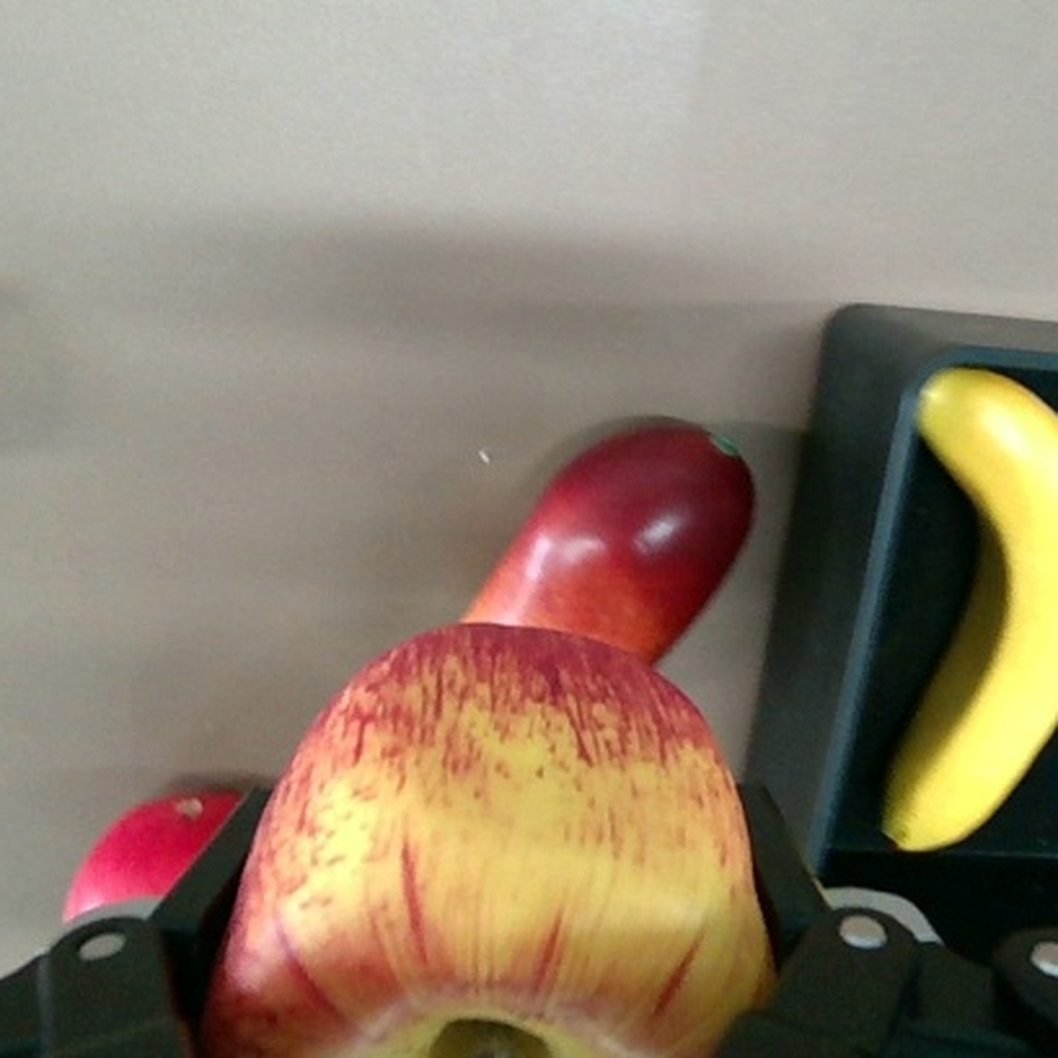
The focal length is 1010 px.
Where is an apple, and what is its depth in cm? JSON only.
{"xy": [490, 839], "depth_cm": 9.8}
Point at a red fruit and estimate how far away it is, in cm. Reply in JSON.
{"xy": [151, 849], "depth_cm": 33.5}
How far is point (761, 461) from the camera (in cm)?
34.9
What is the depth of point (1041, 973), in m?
0.100
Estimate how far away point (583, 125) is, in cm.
30.8
